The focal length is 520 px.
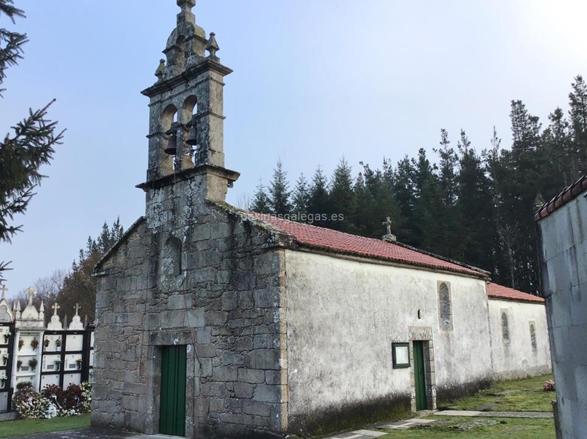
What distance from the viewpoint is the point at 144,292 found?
38.4 feet

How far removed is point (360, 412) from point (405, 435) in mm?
1224

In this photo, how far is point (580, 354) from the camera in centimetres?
561

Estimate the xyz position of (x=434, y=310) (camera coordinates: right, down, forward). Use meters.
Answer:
(3.70, 2.38, 13.72)

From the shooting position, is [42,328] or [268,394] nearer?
[268,394]

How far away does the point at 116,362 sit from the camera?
11928 millimetres

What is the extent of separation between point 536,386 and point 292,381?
11.8m

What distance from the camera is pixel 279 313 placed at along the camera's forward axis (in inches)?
362

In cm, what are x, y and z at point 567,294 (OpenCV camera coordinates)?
(310, 85, 592)

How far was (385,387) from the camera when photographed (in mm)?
11428

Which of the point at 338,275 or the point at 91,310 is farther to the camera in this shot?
the point at 91,310

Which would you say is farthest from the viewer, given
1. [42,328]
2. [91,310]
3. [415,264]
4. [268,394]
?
[91,310]

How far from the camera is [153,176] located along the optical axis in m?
12.1

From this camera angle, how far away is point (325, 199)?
3237 centimetres

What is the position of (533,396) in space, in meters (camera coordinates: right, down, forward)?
(6.65, 4.90, 14.50)

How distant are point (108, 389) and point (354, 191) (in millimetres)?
24476

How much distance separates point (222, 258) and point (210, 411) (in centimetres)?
289

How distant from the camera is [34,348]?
50.1ft

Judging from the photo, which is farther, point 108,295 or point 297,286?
point 108,295

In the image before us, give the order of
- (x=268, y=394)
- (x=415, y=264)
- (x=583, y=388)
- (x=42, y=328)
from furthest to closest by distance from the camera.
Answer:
1. (x=42, y=328)
2. (x=415, y=264)
3. (x=268, y=394)
4. (x=583, y=388)

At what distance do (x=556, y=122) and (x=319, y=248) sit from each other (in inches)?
1376

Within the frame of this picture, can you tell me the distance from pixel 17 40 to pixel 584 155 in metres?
33.5

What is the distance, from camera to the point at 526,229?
35.5 m
